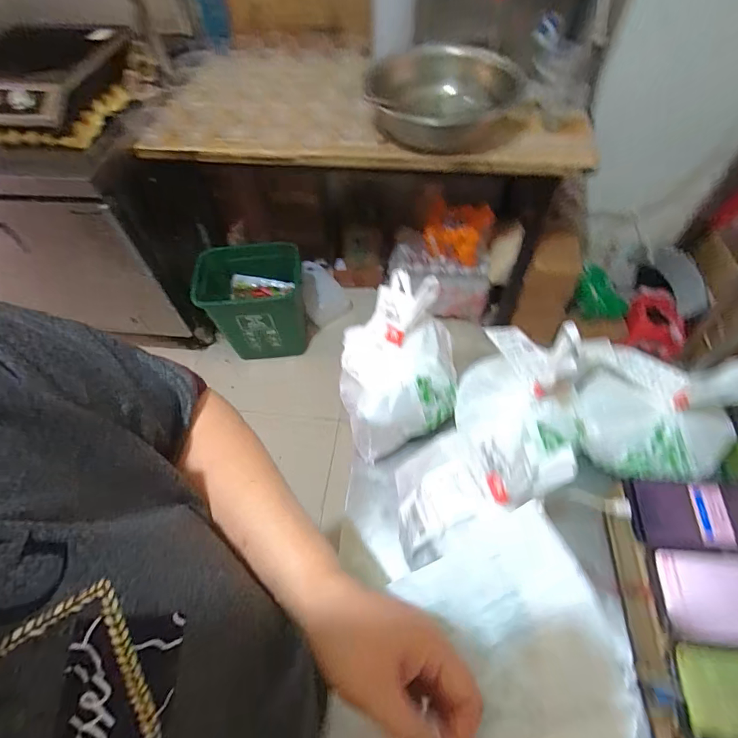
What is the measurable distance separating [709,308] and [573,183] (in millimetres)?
643

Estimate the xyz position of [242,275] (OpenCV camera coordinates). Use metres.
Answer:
(-0.450, -0.333, 1.515)

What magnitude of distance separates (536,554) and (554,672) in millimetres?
105

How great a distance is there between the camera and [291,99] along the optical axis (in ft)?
3.89

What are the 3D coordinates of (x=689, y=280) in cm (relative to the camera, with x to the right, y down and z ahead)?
(102.7, -28.2, 136.3)

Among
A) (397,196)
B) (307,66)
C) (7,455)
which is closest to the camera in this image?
(7,455)

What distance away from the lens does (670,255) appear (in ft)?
4.50

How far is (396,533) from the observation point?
54.3 centimetres

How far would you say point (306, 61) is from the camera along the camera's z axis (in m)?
1.22

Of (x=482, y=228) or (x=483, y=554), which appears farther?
(x=482, y=228)

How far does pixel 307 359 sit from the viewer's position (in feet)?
5.42

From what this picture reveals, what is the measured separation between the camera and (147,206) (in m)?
1.17

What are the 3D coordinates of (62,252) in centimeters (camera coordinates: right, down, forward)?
(-89.9, -34.1, 124.5)

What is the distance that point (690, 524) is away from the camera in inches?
17.61

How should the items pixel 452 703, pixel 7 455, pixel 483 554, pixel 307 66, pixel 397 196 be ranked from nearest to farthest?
pixel 7 455
pixel 452 703
pixel 483 554
pixel 307 66
pixel 397 196

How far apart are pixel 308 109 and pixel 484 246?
2.185ft

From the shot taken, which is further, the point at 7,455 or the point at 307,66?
the point at 307,66

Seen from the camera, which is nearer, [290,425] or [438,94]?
[438,94]

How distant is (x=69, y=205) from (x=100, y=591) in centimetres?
123.2

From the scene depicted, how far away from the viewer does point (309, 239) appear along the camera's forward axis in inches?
73.07

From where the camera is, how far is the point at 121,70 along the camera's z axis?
44.59 inches

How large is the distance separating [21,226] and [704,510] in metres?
1.57

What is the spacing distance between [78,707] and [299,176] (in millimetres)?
1619
